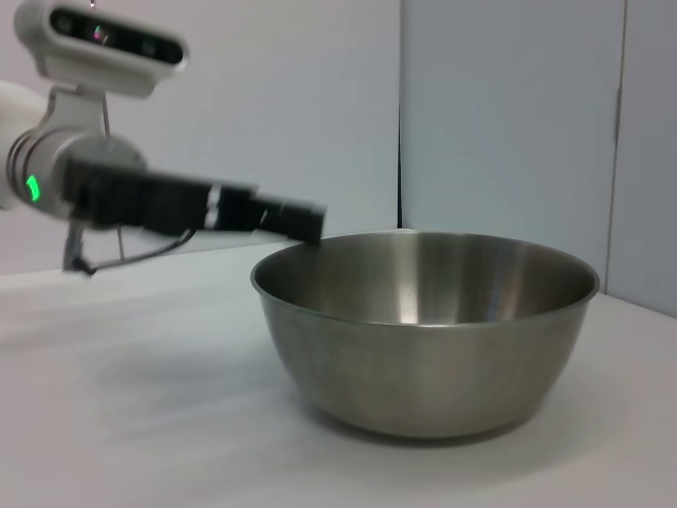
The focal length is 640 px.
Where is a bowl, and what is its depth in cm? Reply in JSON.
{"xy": [423, 339], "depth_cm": 32.8}
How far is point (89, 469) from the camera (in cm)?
36.2
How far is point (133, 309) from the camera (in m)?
0.63
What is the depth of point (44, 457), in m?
0.37
